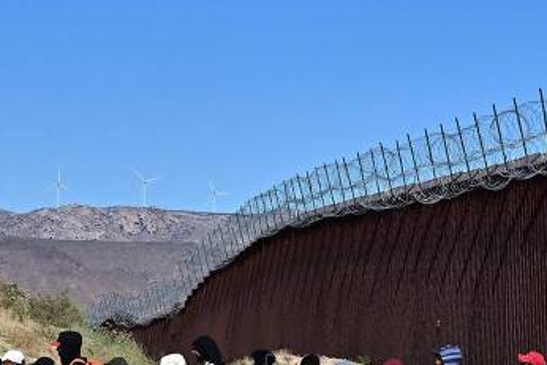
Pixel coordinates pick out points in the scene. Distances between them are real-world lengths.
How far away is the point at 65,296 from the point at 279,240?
30.4 ft

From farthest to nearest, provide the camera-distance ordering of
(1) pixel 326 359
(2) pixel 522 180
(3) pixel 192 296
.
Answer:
(3) pixel 192 296, (1) pixel 326 359, (2) pixel 522 180

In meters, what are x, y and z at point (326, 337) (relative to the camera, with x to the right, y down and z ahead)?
(1.27, 3.73, 42.26)

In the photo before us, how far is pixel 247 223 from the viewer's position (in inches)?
2042

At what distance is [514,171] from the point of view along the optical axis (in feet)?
101

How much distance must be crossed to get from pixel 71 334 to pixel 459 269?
19.1 m

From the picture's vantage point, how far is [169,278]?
64493 millimetres

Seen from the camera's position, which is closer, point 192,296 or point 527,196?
point 527,196

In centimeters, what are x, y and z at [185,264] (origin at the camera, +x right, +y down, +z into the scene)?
(-307, 287, 6151)

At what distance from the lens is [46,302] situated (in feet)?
167

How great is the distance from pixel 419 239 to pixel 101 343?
11159 mm

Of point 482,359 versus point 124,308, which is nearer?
point 482,359

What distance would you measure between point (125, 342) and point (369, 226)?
1433 cm

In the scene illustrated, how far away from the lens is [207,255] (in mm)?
58256

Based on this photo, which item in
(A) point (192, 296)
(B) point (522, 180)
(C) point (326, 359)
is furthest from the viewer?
(A) point (192, 296)

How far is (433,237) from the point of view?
3512 cm

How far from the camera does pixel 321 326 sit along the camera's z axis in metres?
42.8

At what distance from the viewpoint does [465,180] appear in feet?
109

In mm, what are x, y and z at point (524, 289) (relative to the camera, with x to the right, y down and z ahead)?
(4369, 1872, 30553)

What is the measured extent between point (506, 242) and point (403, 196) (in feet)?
17.6

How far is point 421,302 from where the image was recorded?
3572 cm

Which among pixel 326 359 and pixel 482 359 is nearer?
pixel 482 359

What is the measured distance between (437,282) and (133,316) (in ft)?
113
